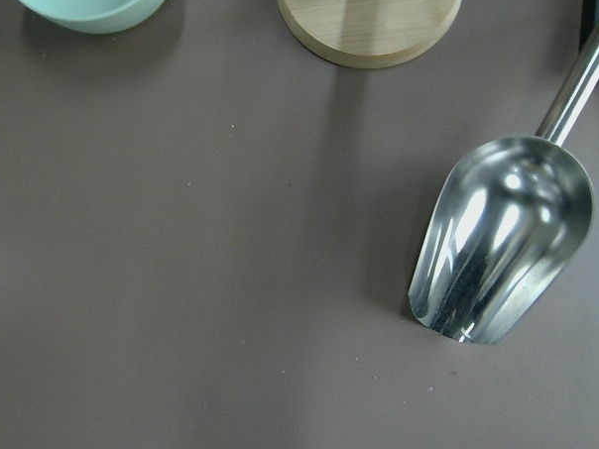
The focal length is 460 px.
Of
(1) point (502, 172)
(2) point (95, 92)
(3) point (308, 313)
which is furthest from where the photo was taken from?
(2) point (95, 92)

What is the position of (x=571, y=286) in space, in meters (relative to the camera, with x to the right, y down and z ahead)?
(0.201, 0.046, 0.340)

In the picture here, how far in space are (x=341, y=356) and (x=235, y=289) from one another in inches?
3.66

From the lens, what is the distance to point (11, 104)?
36.8cm

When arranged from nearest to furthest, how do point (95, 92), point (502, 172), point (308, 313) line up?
1. point (502, 172)
2. point (308, 313)
3. point (95, 92)

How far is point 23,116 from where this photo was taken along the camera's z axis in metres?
0.367

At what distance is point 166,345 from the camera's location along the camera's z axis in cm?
34.2

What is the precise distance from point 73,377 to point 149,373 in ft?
0.187

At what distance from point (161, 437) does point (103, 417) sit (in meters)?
0.045

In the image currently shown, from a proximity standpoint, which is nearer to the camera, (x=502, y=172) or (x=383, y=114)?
(x=502, y=172)

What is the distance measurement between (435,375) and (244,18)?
0.315m

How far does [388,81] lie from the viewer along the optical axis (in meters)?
0.363

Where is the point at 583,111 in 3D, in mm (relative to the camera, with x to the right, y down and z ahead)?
(220, -88, 357)

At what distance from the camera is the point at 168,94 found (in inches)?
14.41

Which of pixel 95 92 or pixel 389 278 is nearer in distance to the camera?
pixel 389 278

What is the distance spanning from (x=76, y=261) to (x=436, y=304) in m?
0.271

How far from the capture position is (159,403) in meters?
0.337

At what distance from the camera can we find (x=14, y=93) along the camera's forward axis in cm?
37.0

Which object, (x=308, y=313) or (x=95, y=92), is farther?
(x=95, y=92)

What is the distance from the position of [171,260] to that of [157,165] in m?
0.076

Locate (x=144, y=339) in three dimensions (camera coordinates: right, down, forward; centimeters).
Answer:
(-11.6, 8.6, 34.3)

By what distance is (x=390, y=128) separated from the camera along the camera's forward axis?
0.359m

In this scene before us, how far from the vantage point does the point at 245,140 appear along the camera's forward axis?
1.181 ft
